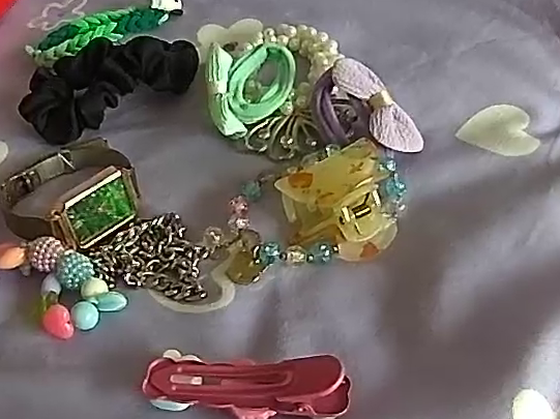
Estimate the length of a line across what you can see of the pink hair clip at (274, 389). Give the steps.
Real size: about 6.0 cm
Edge pixels: (142, 389), (350, 389)
Apparent size = 350 - 142 = 208 px
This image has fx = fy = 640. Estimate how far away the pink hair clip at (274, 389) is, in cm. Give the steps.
Distance from the camera = focal length * real size / apparent size = 640 * 6.0 / 208 = 18.5 cm
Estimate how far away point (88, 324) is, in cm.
21.5
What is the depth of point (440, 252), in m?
0.21
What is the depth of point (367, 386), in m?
0.18
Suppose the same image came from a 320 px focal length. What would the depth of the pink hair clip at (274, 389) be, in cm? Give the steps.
Distance from the camera = focal length * real size / apparent size = 320 * 6.0 / 208 = 9.2 cm
